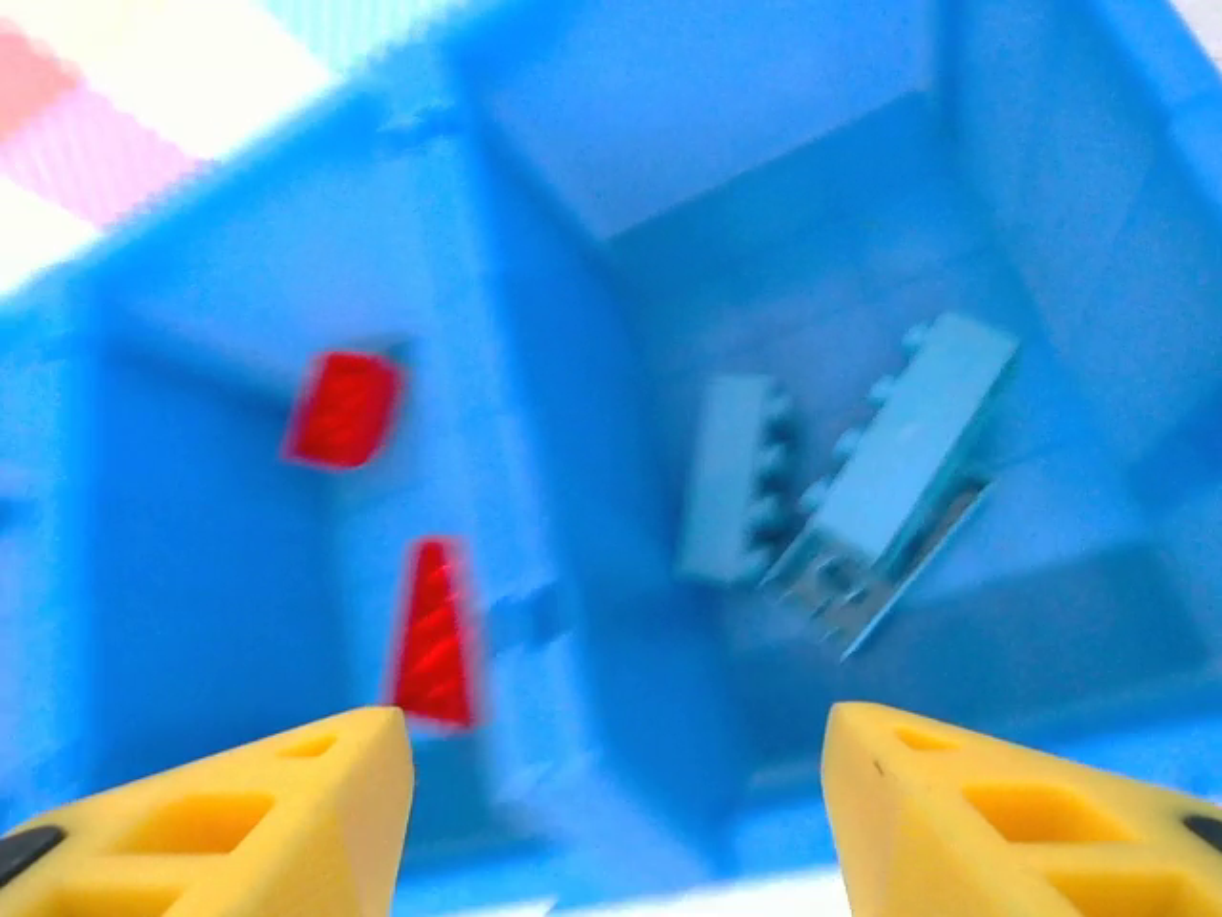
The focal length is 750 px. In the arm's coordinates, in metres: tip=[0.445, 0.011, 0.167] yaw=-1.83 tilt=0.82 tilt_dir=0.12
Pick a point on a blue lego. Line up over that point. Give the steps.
Blue lego: at (736, 520)
Where the gripper would land: (801, 706)
Offset right in the picture ~ -0.010 m
Offset up in the picture ~ 0.054 m
Picture right, in the arm's axes = (cos(yaw), sin(yaw)) = (cos(-1.83), sin(-1.83)) = (-0.256, -0.967)
Picture up, in the arm's axes = (-sin(yaw), cos(yaw)) = (0.967, -0.256)
Move = offset right * picture right + offset up * picture up = -0.010 * (-0.256, -0.967) + 0.054 * (0.967, -0.256) = (0.055, -0.004) m
Target = tip + move = (0.445, 0.011) + (0.055, -0.004) = (0.500, 0.007) m
Distance to move = sqrt(0.055**2 + (-0.004)**2) = 0.055 m
Lined up before moving (within 0.02 m)? 0.055 >= 0.02, so no
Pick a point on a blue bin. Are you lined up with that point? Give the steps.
Blue bin: at (527, 199)
Where the gripper would land: (801, 706)
Offset right in the picture ~ -0.059 m
Offset up in the picture ~ 0.150 m
Picture right, in the arm's axes = (cos(yaw), sin(yaw)) = (cos(-1.83), sin(-1.83)) = (-0.256, -0.967)
Picture up, in the arm's axes = (-sin(yaw), cos(yaw)) = (0.967, -0.256)
Move = offset right * picture right + offset up * picture up = -0.059 * (-0.256, -0.967) + 0.150 * (0.967, -0.256) = (0.160, 0.019) m
Target = tip + move = (0.445, 0.011) + (0.160, 0.019) = (0.605, 0.030) m
Distance to move = sqrt(0.160**2 + 0.019**2) = 0.161 m
Lined up (within 0.02 m)? 0.161 >= 0.02, so no
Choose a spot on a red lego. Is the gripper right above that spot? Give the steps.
Red lego: at (350, 400)
Where the gripper would land: (801, 706)
Offset right in the picture ~ -0.171 m
Offset up in the picture ~ 0.121 m
Picture right, in the arm's axes = (cos(yaw), sin(yaw)) = (cos(-1.83), sin(-1.83)) = (-0.256, -0.967)
Picture up, in the arm's axes = (-sin(yaw), cos(yaw)) = (0.967, -0.256)
Move = offset right * picture right + offset up * picture up = -0.171 * (-0.256, -0.967) + 0.121 * (0.967, -0.256) = (0.161, 0.134) m
Target = tip + move = (0.445, 0.011) + (0.161, 0.134) = (0.606, 0.145) m
Distance to move = sqrt(0.161**2 + 0.134**2) = 0.209 m
Lined up (within 0.02 m)? 0.209 >= 0.02, so no
